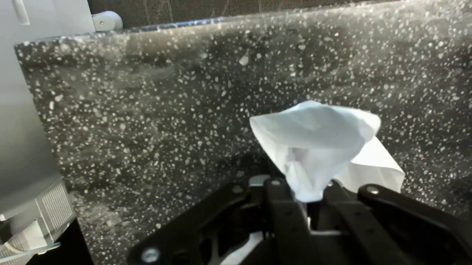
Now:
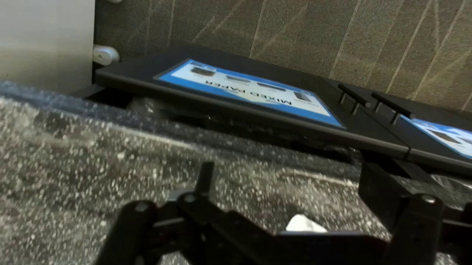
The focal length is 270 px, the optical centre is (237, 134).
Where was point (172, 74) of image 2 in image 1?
hidden
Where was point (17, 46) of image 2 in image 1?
hidden
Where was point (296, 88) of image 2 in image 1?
hidden
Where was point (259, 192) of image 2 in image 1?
[441, 48]
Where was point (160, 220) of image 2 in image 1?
on the gripper
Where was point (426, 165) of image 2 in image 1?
out of view
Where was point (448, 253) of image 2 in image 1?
on the gripper
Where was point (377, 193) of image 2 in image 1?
on the gripper
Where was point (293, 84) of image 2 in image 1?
hidden
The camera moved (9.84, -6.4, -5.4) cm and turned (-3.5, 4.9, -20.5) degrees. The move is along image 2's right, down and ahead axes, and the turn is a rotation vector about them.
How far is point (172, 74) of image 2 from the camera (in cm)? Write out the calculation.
Same point in image 1: hidden, so can't triangulate
Estimated depth ≈ 43.3 cm
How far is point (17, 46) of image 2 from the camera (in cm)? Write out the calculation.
Same point in image 1: hidden, so can't triangulate
Estimated depth ≈ 64.0 cm
